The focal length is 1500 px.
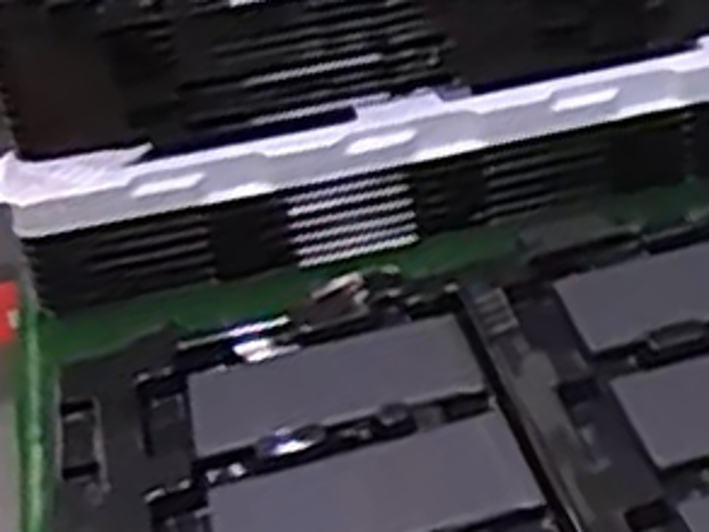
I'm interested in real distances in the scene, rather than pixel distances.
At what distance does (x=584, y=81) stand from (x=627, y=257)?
0.07 metres

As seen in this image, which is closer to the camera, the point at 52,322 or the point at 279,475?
the point at 279,475

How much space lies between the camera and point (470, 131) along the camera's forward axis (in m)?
0.53

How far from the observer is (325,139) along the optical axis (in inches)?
21.48

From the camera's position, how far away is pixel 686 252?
51.0 centimetres

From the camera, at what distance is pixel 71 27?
0.52 m

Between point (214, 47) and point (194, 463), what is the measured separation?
15.8 centimetres

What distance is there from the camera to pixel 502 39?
53.2 cm

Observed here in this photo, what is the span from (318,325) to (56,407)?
86 mm

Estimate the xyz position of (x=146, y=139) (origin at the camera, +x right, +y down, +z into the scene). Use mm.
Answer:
(-73, -45, 533)

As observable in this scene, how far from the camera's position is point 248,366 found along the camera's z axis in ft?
1.59

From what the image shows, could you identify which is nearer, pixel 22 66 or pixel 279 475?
pixel 279 475

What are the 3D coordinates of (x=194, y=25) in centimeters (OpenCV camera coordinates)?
(-5.6, -8.5, 52.9)

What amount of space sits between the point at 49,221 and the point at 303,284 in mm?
90

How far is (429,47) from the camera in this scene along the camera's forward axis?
1.797 feet

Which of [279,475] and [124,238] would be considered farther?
[124,238]

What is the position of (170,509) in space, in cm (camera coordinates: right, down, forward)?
(-5.1, 6.8, 43.2)

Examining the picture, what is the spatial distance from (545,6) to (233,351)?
168 mm

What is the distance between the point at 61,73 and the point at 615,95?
7.77 inches

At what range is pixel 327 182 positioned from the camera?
1.755 ft

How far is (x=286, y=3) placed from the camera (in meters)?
0.54
